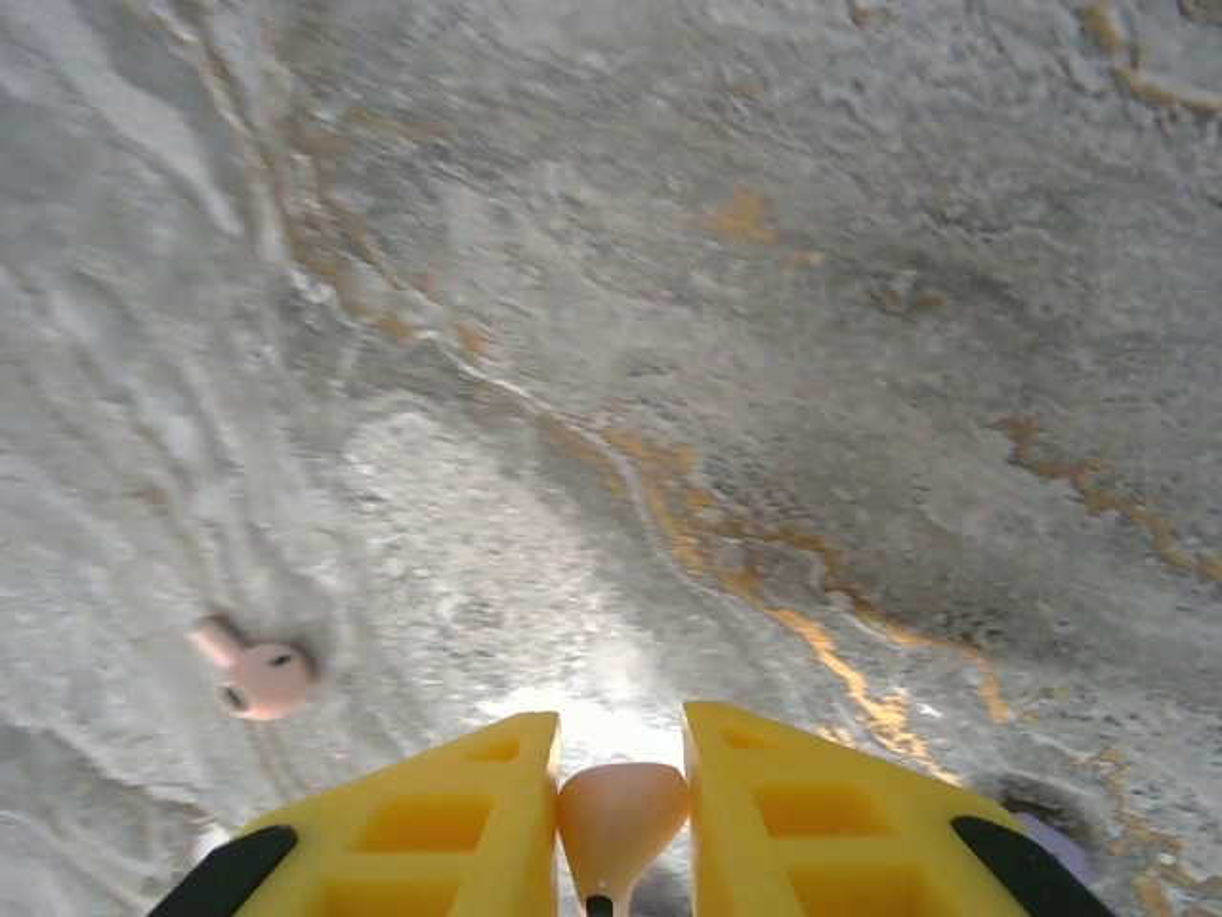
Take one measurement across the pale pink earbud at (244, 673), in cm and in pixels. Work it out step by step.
True size ~ 1.4 cm
Opposite edges: (230, 711), (256, 644)
Size in the image = sqrt((256 - 230)**2 + (711 - 644)**2) = 72 px
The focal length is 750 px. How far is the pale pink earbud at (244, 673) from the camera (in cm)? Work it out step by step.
Depth = focal length * true size / size in the image = 750 * 1.4 / 72 = 14.6 cm
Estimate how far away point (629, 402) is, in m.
0.116
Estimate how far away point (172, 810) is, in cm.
18.5
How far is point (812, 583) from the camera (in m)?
0.110
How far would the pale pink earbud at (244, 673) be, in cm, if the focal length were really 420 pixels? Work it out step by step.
Depth = focal length * true size / size in the image = 420 * 1.4 / 72 = 8.2 cm
